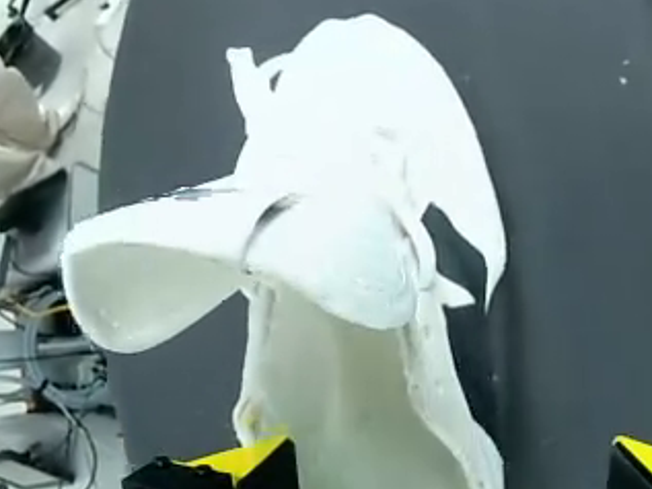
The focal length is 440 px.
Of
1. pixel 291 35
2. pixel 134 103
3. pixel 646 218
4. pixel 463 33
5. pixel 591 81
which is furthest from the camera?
pixel 134 103

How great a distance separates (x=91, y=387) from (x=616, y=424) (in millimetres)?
1088

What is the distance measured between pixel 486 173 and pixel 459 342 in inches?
3.48

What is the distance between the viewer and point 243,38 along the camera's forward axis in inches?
10.70

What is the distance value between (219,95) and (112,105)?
10.1 cm

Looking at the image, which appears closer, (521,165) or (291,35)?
(521,165)

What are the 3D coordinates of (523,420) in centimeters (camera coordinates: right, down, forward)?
(9.7, 8.9, 19.1)

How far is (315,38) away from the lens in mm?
255

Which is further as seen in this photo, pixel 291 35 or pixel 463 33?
pixel 291 35

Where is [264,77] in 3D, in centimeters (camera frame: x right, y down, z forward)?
(-4.4, -10.3, 25.9)

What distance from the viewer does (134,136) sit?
0.924ft

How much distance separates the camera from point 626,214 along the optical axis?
19.3cm

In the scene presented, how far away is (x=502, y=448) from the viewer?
0.625 ft

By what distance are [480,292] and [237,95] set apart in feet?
0.619

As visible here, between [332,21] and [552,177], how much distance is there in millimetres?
168

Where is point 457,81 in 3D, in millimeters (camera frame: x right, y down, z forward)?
(69, -95, 229)

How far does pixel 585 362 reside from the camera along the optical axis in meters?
0.187

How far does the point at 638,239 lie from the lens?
0.619 feet

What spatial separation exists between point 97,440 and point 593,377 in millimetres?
940

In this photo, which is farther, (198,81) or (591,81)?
(198,81)

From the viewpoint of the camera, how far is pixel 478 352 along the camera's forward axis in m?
0.202

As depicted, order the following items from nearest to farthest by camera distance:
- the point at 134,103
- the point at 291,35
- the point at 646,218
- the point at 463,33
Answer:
the point at 646,218 < the point at 463,33 < the point at 291,35 < the point at 134,103

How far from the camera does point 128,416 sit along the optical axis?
0.252m
